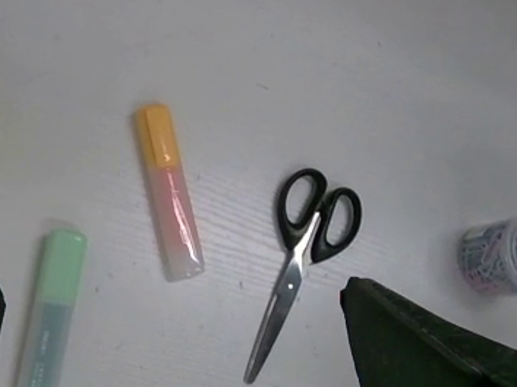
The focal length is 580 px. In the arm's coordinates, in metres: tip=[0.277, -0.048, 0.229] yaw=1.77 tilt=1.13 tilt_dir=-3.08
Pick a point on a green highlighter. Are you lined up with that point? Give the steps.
Green highlighter: pixel (65, 247)
Spot straight below the gripper: (85, 327)
Offset right in the picture ≈ -0.016 m
Offset up in the picture ≈ 0.048 m
Picture right, in the arm's axes = (cos(yaw), sin(yaw)) = (cos(1.77), sin(1.77)) = (-0.198, 0.980)
Picture up, in the arm's axes = (-sin(yaw), cos(yaw)) = (-0.980, -0.198)
Move = offset right × picture right + offset up × picture up = -0.016 × (-0.198, 0.980) + 0.048 × (-0.980, -0.198) = (-0.044, -0.025) m
Goal = tip + move = (0.277, -0.048) + (-0.044, -0.025) = (0.233, -0.073) m
Distance to move = √((-0.044)² + (-0.025)²) = 0.051 m
Lined up (within 0.02 m)? 0.051 ≥ 0.02, so no
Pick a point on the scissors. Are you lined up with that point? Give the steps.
Scissors: pixel (302, 233)
Spot straight below the gripper: (85, 327)
Offset right in the picture ≈ 0.149 m
Offset up in the picture ≈ 0.067 m
Picture right, in the arm's axes = (cos(yaw), sin(yaw)) = (cos(1.77), sin(1.77)) = (-0.198, 0.980)
Picture up, in the arm's axes = (-sin(yaw), cos(yaw)) = (-0.980, -0.198)
Move = offset right × picture right + offset up × picture up = 0.149 × (-0.198, 0.980) + 0.067 × (-0.980, -0.198) = (-0.095, 0.133) m
Goal = tip + move = (0.277, -0.048) + (-0.095, 0.133) = (0.182, 0.085) m
Distance to move = √((-0.095)² + 0.133²) = 0.163 m
Lined up (within 0.02 m)? 0.163 ≥ 0.02, so no
